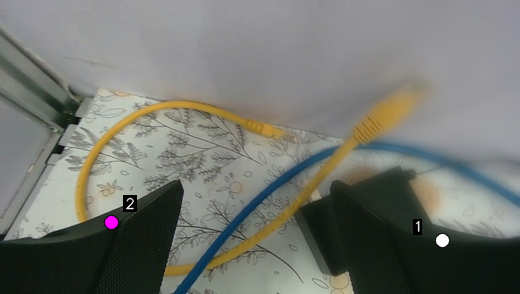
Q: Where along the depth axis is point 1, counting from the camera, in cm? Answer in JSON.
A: {"estimate_cm": 6.0}
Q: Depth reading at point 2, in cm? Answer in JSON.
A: {"estimate_cm": 8.5}
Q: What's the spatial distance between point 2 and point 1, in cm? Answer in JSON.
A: {"estimate_cm": 9.4}
